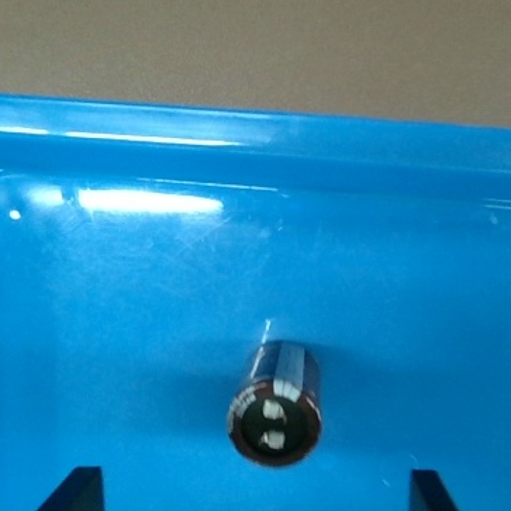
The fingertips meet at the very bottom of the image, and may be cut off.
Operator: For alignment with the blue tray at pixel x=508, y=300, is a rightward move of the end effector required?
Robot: Yes
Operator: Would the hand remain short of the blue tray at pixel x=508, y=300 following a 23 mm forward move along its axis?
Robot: Yes
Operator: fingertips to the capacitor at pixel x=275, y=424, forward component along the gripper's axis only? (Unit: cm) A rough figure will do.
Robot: 1 cm more.
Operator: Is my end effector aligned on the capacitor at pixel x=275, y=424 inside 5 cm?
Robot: Yes
